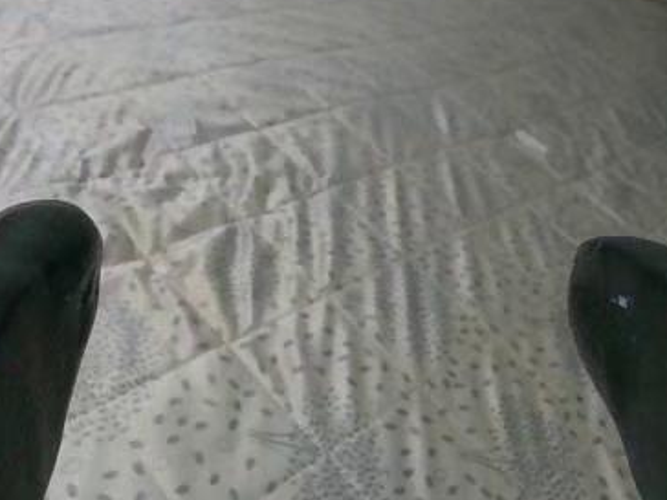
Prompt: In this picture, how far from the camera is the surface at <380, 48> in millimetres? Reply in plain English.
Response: Depth: 872 millimeters.

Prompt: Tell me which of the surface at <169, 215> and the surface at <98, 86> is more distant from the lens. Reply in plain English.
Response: I think the surface at <98, 86>.

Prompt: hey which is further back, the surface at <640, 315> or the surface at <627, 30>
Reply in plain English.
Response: Farther: the surface at <627, 30>

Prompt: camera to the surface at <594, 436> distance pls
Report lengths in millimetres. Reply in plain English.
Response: Somewhere near 542 millimeters.

